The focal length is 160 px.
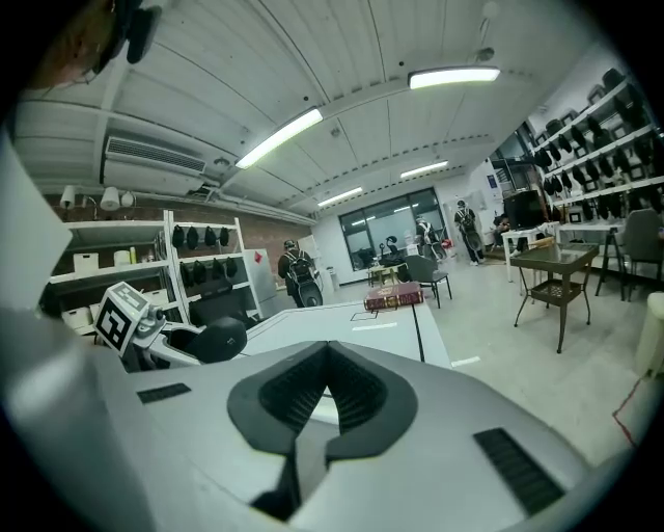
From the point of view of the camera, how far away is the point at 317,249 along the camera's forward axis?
15.403 feet

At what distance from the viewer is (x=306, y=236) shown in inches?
203.83

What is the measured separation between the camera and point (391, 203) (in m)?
4.375

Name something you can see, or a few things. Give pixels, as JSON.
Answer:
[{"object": "case", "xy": [215, 338]}]

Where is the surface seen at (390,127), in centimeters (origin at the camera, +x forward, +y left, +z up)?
(204.6, -97.1, 227.7)

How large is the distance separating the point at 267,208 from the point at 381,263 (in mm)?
2678

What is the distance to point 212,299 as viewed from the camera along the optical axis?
52.55 inches

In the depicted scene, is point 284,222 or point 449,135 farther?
point 284,222

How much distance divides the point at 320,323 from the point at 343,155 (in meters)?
3.139

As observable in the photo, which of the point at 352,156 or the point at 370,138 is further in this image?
the point at 352,156

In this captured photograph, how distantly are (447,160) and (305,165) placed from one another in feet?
10.542

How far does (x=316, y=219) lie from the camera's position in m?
4.874

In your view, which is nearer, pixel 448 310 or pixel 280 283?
pixel 448 310

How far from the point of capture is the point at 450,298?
203.8cm

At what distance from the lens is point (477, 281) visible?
2.228 meters

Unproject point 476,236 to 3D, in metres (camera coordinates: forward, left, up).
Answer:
(2.906, -3.402, 0.640)

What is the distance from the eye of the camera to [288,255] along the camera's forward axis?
97.81 inches

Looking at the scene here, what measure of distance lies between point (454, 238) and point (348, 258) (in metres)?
3.344
